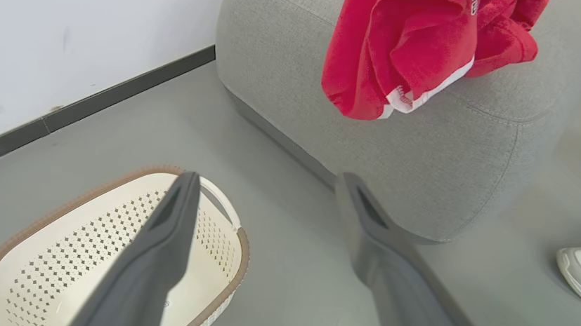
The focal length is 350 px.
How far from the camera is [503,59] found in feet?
1.145

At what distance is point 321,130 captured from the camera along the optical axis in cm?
55.6

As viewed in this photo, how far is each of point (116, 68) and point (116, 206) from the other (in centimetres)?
38.9

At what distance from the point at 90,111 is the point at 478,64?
76.5 centimetres

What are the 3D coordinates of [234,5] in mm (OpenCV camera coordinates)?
(-98, -273, 572)

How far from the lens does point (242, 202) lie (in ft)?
2.182

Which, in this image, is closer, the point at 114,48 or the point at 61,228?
the point at 61,228

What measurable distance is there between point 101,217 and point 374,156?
0.407 meters

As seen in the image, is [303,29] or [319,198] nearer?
[303,29]

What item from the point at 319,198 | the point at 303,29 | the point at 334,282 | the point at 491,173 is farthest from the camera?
the point at 319,198

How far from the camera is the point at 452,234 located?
1.682 feet

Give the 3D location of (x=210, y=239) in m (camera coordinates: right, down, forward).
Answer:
(-0.127, 0.119, 0.546)

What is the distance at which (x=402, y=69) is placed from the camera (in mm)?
265

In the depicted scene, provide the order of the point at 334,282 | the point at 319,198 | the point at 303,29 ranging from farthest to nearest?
the point at 319,198 > the point at 334,282 > the point at 303,29

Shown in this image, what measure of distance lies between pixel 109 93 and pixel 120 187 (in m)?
0.385

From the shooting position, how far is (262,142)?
76.6 centimetres

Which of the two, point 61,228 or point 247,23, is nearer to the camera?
point 61,228

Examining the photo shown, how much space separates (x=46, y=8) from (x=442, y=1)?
0.645 meters

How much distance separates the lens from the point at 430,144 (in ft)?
1.429

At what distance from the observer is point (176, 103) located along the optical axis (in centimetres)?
81.6

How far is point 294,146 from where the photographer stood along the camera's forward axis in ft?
2.233

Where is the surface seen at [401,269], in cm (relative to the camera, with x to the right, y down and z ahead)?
(2.2, 2.1, 7.2)

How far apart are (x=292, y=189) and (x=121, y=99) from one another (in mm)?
469
